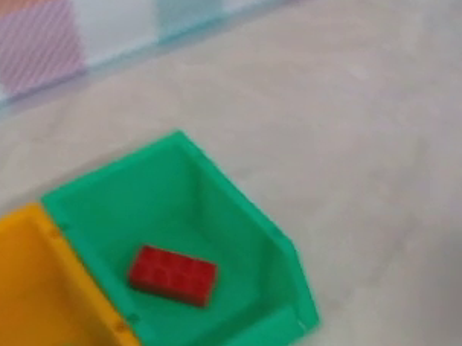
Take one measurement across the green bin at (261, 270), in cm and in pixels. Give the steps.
Physical span: about 12.0 cm
Edge pixels: (115, 307), (263, 213)
Apparent span = sqrt((263 - 115)^2 + (307 - 213)^2) = 175 px
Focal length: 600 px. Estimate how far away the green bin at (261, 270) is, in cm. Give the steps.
Distance from the camera = focal length * physical span / apparent span = 600 * 12.0 / 175 = 41.1 cm
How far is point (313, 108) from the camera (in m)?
0.608
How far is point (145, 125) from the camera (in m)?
0.581
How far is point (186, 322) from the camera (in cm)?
45.8
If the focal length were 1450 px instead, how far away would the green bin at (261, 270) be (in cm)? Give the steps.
Distance from the camera = focal length * physical span / apparent span = 1450 * 12.0 / 175 = 99.4 cm
